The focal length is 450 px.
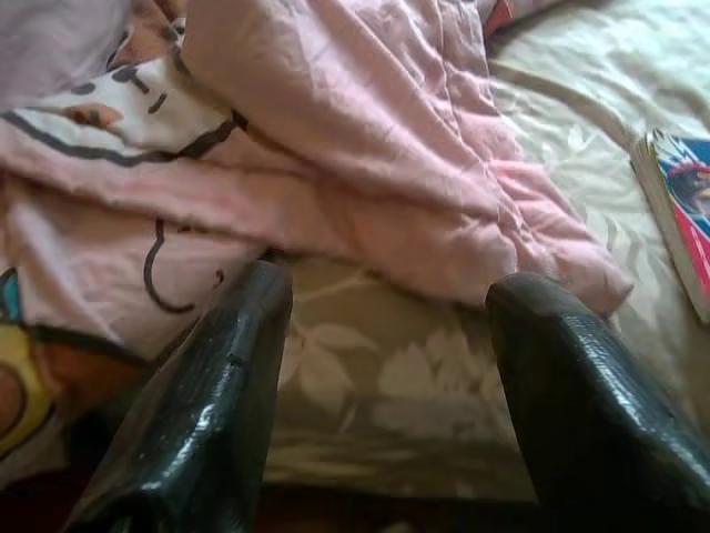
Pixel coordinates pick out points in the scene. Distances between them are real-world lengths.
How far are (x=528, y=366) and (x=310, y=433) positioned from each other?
250 millimetres

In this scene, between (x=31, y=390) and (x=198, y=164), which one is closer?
(x=31, y=390)

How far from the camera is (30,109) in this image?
27.4 centimetres

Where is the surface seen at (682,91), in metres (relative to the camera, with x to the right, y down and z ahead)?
(0.278, -0.146, 0.371)

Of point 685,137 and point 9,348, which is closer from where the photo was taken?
point 9,348

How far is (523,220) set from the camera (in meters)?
0.27

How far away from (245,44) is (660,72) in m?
0.36

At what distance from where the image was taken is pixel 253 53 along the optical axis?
26.9cm

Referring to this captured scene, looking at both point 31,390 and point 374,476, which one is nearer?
point 31,390

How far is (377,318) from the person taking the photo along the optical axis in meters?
0.27

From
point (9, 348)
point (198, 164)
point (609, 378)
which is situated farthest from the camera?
point (198, 164)

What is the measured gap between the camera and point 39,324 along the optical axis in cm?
22.8

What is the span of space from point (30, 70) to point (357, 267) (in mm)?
284

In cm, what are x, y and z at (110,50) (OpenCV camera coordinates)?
(-21.0, -18.4, 37.8)

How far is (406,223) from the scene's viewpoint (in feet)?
0.82

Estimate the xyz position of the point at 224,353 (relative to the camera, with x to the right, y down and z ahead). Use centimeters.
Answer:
(-1.9, 1.3, 6.4)

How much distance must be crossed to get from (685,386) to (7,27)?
0.52m

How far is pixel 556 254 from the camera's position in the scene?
0.807 ft

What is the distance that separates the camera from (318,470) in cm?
34.6

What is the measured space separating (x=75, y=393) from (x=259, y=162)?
6.58 inches

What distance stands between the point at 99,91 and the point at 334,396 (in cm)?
25.4

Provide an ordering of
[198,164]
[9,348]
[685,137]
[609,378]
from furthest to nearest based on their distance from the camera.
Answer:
[685,137], [198,164], [9,348], [609,378]

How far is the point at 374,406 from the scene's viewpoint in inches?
10.81
